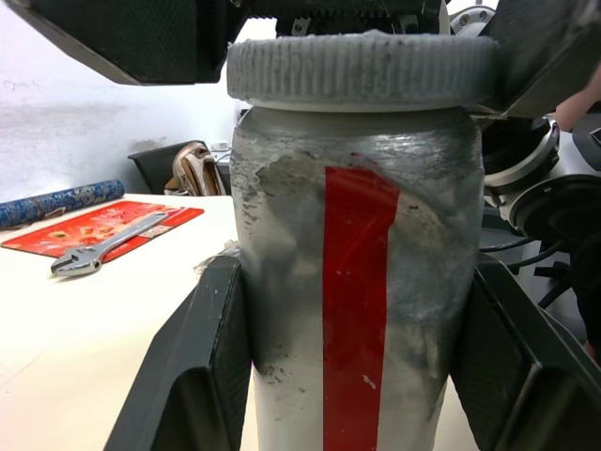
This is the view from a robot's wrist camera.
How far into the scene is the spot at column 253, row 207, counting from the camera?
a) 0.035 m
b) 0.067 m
b)
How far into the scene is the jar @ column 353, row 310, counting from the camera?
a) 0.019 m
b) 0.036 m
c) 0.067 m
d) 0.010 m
c)
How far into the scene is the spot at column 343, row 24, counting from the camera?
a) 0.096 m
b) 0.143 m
a)
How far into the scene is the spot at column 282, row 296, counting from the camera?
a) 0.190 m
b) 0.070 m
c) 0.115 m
b)
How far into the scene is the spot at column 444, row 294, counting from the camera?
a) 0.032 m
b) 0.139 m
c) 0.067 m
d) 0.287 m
c)
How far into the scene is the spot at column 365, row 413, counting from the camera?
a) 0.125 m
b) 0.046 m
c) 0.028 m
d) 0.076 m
d)
